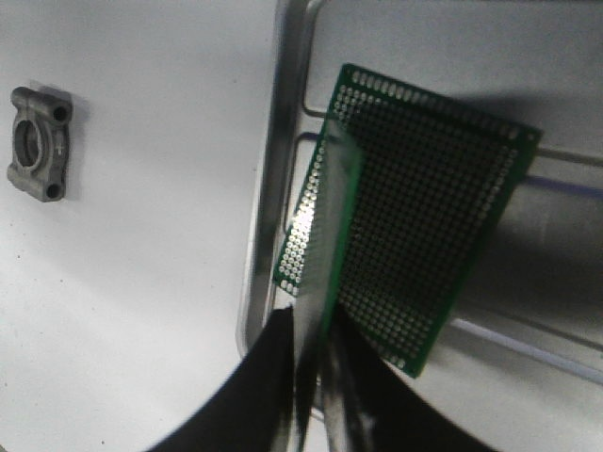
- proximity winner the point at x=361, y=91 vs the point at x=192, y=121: point at x=361, y=91
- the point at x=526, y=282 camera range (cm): 12
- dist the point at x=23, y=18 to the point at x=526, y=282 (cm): 27
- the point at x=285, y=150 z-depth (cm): 16
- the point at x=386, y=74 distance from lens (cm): 14
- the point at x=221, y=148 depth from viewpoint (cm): 18
